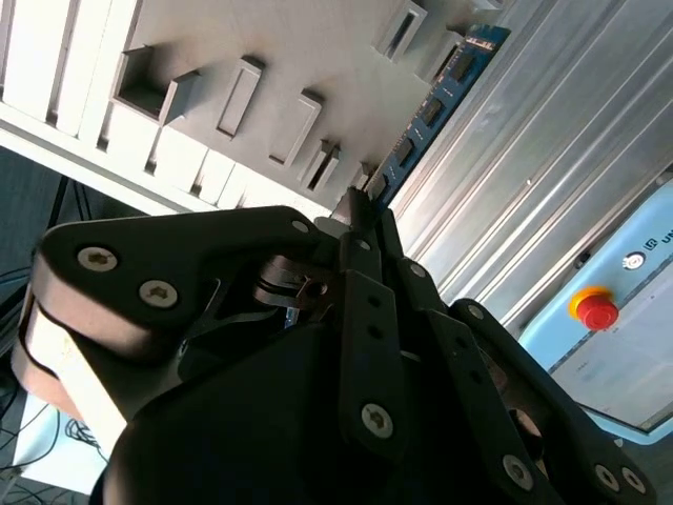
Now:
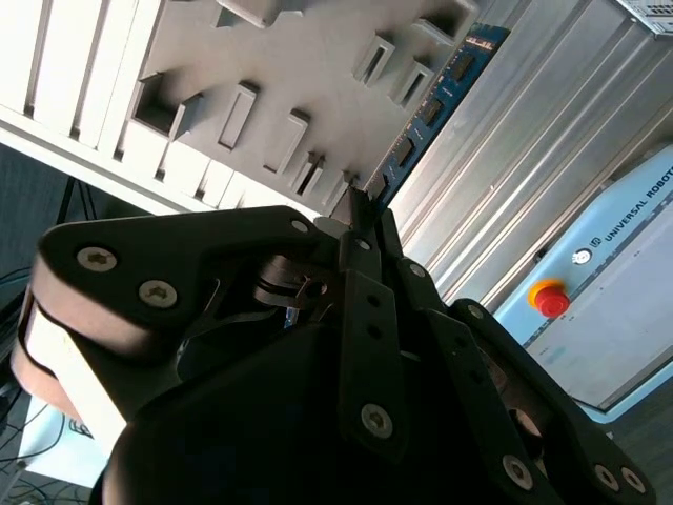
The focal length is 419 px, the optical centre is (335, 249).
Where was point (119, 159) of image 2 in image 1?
[103, 149]
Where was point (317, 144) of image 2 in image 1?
[331, 131]
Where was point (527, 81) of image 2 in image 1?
[577, 57]
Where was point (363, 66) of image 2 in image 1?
[388, 37]
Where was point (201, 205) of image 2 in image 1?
[198, 202]
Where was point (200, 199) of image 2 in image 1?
[196, 195]
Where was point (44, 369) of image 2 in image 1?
on the gripper
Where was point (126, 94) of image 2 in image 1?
[110, 70]
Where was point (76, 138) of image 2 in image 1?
[53, 124]
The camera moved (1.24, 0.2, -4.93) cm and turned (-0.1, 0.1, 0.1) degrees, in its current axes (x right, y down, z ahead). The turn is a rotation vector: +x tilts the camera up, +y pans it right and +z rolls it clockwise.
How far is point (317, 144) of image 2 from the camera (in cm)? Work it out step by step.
In image 1: (331, 131)
Lens distortion: small
Without the rotation = (331, 131) rotated by (0.1, -0.1, -0.1) degrees = (330, 130)
Parallax in y = 130 − 144 = -14 px
Pixels from centre = 130 − 249 = -119 px
Depth = (focal length × move down − pixels from centre × move ahead) ÷ parallax = (419 × 0.2 − (-119) × (-4.93)) ÷ (-14) = (83.8 − 586.67) ÷ (-14) = -502.87 ÷ (-14) = 35.9 cm
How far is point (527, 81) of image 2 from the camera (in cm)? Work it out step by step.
In image 1: (577, 57)
Lens distortion: small
Without the rotation = (577, 57) rotated by (0.1, -0.1, -0.1) degrees = (576, 56)
Parallax in x = 576 − 527 = 49 px
Pixels from centre = 576 − 335 = 241 px
Depth = (focal length × move right − pixels from centre × move ahead) ÷ parallax = (419 × 1.24 − 241 × (-4.93)) ÷ 49 = (519.56 − (-1188.13)) ÷ 49 = 1707.69 ÷ 49 = 34.9 cm
